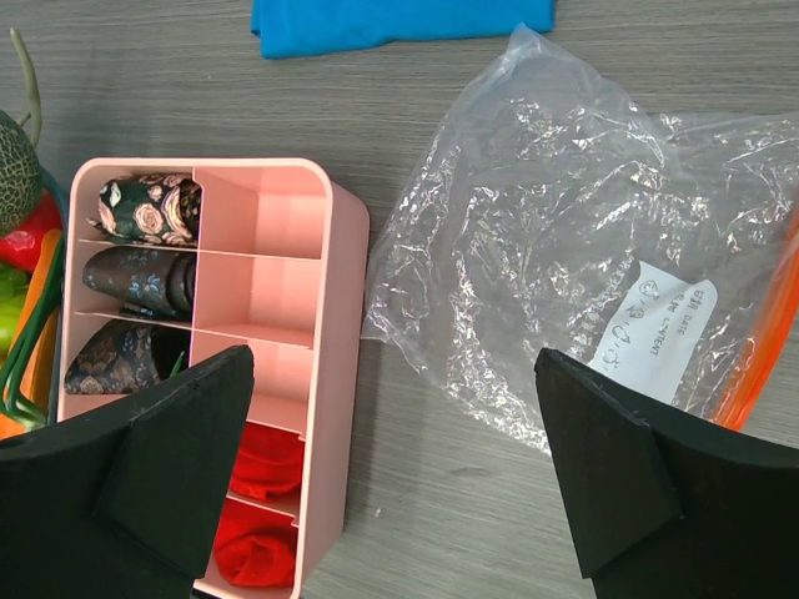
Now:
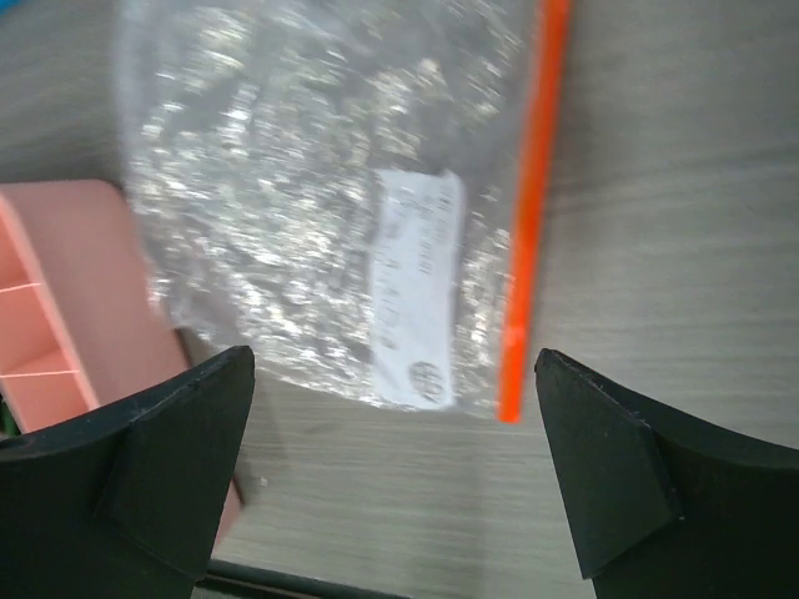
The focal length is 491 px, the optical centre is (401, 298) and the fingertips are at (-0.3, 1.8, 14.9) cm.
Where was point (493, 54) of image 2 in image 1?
[768, 209]
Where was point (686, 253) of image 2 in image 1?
out of view
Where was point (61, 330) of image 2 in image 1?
[320, 313]
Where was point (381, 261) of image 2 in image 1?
[617, 334]
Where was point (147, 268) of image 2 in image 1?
[373, 283]
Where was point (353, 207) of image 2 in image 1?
[602, 285]
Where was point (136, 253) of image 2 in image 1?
[368, 269]
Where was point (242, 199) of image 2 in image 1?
[499, 252]
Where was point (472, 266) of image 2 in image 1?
[706, 362]
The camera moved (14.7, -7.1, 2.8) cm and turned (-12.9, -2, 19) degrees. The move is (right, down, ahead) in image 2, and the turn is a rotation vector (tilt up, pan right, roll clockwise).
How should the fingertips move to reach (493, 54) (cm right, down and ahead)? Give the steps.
Same point in image 1: (768, 209)
Lens distortion: small
Corrected for the turn = (768, 209) rotated by (12.9, 2, -19) degrees = (759, -52)
Parallax in x = 759 - 493 = 266 px
Pixels from centre = 759 - 401 = 358 px
Depth = (focal length * move right - pixels from centre * move ahead) / parallax = (491 * 14.7 - 358 * 2.8) / 266 = (7217.7 - 1002.4) / 266 = 6215.3 / 266 = 23.4 cm
Right of the camera ≈ 4.4 cm
Down from the camera ≈ -11.8 cm
Offset = (right, down, depth) - fingertips = (4.4, -11.8, 23.4) - (-0.3, 1.8, 14.9) = (4.7, -13.6, 8.5) cm
Between the fingers? no
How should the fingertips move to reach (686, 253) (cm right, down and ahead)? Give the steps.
Same point in image 1: out of view, so can't triangulate
Depth ≈ 23.1 cm
Right of the camera = (x - centre x) * depth / focal length = (686 - 401) * 23.1 / 491 = 13.4 cm
Down from the camera = (y - centre y) * depth / focal length = (253 - 298) * 23.1 / 491 = -2.1 cm
Offset = (right, down, depth) - fingertips = (13.4, -2.1, 23.1) - (-0.3, 1.8, 14.9) = (13.7, -3.9, 8.2) cm
Between the fingers? no
